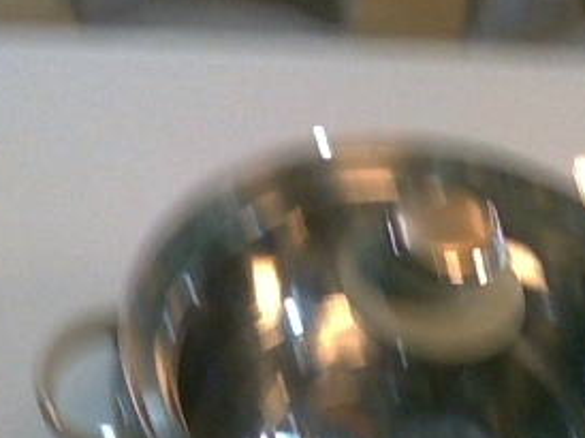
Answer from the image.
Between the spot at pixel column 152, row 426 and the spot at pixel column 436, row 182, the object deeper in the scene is the spot at pixel column 436, row 182.
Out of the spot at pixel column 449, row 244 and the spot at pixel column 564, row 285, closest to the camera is the spot at pixel column 449, row 244.
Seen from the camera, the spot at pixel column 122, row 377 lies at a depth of 12.9 in.
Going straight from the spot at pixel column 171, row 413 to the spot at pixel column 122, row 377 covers 1.0 in.
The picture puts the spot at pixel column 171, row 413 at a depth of 12.5 in.
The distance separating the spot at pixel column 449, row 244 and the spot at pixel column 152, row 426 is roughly 5.0 in.
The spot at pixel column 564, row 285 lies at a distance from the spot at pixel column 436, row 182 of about 3.1 in.
